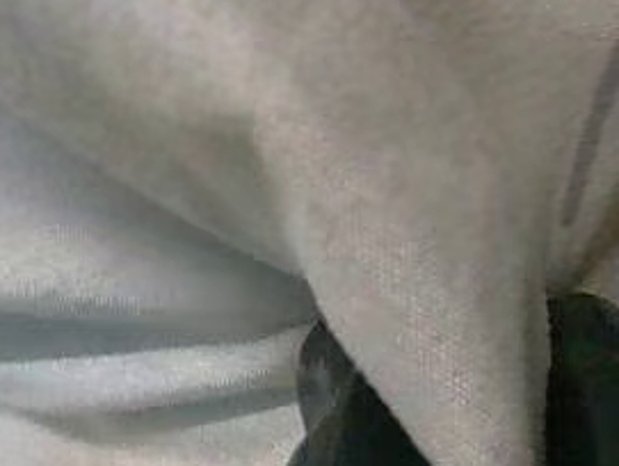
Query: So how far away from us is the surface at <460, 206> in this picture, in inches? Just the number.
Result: 2.5
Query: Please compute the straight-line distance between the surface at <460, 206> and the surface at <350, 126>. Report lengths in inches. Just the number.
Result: 0.4
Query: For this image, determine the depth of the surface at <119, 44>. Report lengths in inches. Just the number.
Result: 2.5
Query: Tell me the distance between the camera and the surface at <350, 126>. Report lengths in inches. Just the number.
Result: 2.4
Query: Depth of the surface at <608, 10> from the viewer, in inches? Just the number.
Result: 3.1
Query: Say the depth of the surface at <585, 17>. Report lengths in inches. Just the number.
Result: 3.1
